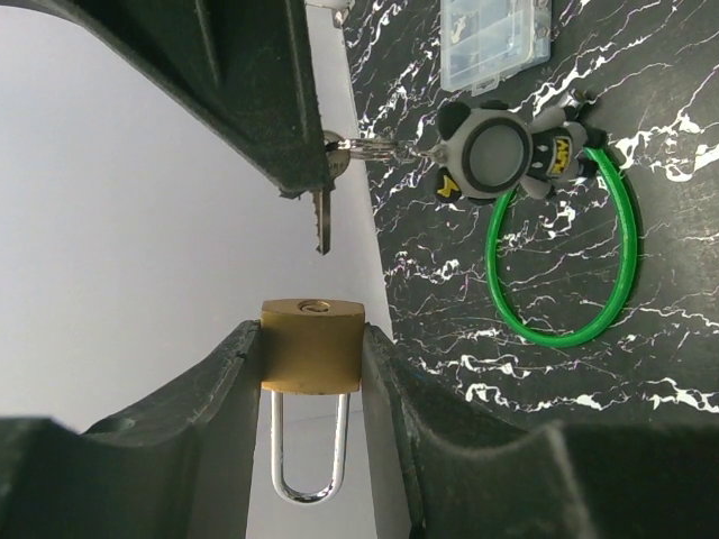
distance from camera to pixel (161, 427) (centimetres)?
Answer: 6.8 centimetres
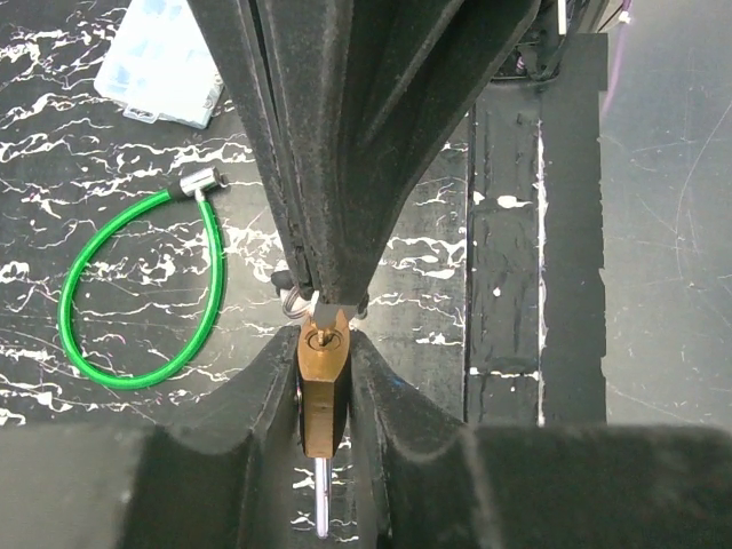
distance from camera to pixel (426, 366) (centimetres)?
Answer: 47.3 centimetres
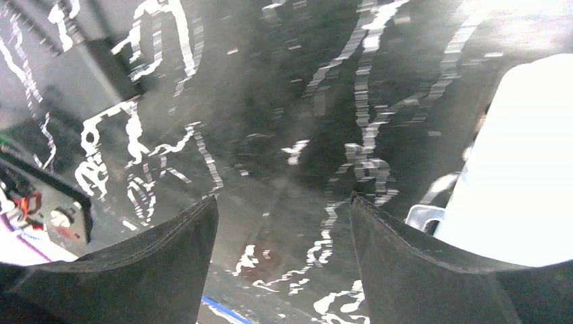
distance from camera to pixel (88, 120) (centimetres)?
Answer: 18.4 centimetres
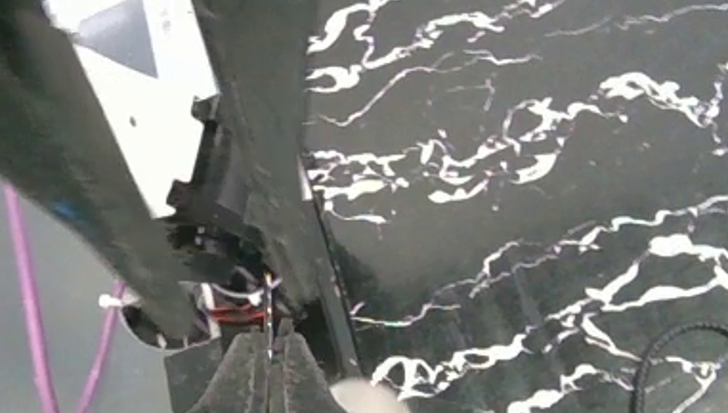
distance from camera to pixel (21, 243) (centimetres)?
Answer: 59.7 centimetres
